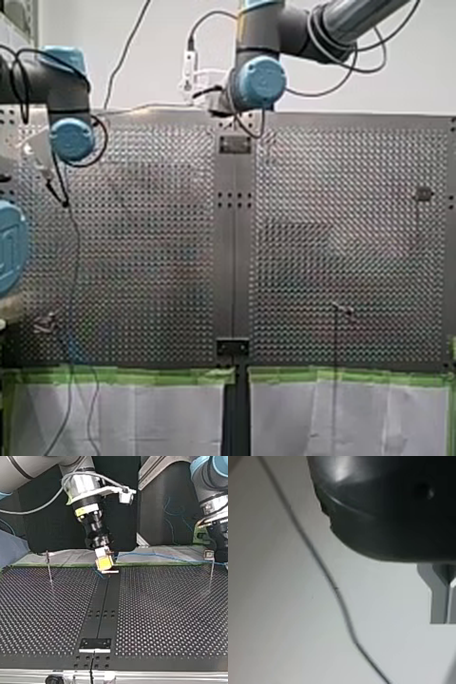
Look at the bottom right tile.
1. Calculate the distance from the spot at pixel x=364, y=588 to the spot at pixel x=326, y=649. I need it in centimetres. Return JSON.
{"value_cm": 25}
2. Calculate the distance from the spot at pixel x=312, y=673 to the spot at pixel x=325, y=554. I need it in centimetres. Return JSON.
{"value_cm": 52}
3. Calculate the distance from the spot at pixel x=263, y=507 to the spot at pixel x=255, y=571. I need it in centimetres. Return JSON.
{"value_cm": 43}
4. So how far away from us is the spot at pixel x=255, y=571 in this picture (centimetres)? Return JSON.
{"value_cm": 190}
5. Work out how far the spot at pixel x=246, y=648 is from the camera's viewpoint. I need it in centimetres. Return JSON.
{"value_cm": 163}
